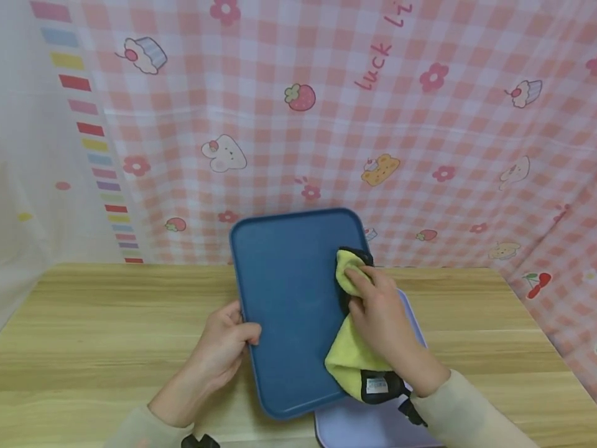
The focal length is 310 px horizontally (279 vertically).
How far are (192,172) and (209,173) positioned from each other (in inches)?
1.12

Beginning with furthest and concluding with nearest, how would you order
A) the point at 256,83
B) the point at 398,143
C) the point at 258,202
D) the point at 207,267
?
the point at 207,267, the point at 258,202, the point at 398,143, the point at 256,83

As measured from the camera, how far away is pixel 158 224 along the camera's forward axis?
587mm

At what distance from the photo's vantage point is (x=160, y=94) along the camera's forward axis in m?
0.396

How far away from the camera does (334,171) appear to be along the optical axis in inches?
20.34

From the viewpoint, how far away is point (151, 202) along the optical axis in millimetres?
523

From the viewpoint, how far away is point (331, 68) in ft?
1.323

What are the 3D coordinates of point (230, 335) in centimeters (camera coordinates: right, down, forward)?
(-8.4, 15.4, 39.1)

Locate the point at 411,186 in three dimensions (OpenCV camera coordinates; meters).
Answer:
(0.205, -0.076, 0.561)

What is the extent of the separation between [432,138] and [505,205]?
0.258 m

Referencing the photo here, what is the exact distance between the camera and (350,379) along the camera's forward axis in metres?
0.429

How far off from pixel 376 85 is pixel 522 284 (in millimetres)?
601

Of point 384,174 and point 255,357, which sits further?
point 384,174

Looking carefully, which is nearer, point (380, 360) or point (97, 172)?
point (380, 360)

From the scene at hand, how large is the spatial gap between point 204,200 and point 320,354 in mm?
339

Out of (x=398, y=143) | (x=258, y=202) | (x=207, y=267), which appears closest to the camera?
(x=398, y=143)

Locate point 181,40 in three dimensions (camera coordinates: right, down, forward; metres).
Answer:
(-0.135, -0.234, 0.361)

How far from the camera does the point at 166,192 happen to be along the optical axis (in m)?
0.530

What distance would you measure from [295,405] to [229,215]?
34.8 cm

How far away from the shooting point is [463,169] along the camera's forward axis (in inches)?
20.48

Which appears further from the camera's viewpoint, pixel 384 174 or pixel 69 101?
pixel 384 174

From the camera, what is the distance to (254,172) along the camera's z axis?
1.656 feet

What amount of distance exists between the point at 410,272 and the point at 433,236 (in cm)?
13.5
